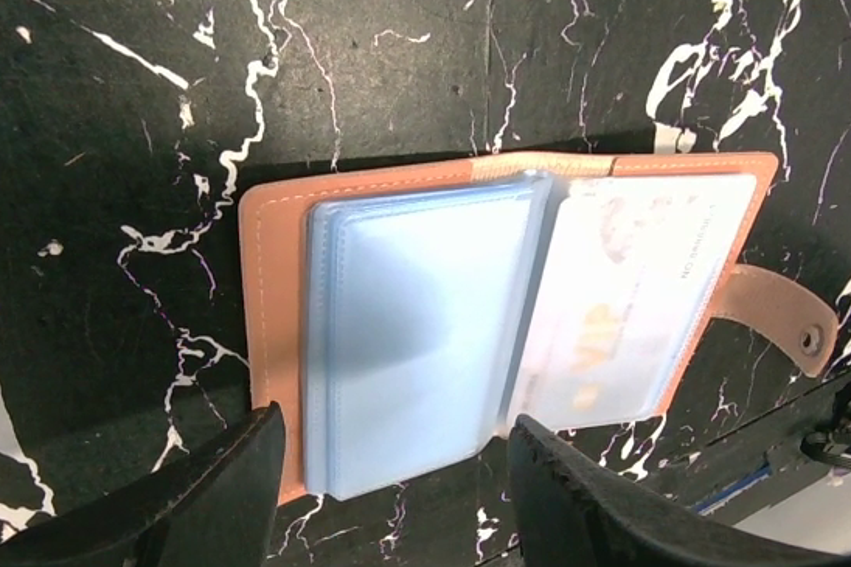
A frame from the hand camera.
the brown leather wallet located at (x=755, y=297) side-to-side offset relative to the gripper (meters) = right: 0.12
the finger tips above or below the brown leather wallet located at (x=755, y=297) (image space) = below
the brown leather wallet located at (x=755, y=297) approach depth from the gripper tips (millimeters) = 62
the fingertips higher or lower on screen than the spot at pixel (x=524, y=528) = higher
